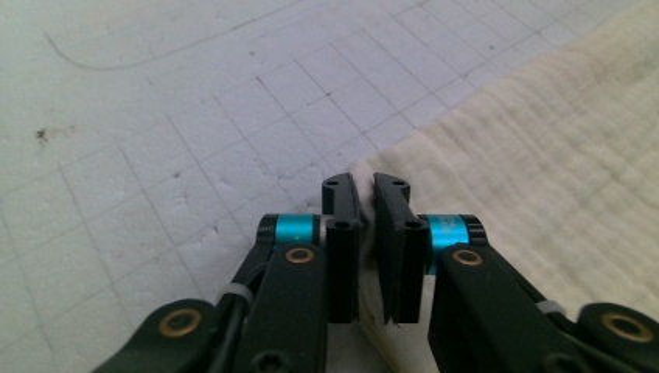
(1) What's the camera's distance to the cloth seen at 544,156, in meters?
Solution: about 0.139 m
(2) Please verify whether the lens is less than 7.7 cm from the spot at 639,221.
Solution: no
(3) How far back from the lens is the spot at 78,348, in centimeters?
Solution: about 9.2 cm
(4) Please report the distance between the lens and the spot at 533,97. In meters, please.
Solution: about 0.151 m
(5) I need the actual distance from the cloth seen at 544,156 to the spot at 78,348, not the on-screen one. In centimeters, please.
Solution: about 17.5 cm
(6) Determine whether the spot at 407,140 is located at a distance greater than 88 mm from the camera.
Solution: yes
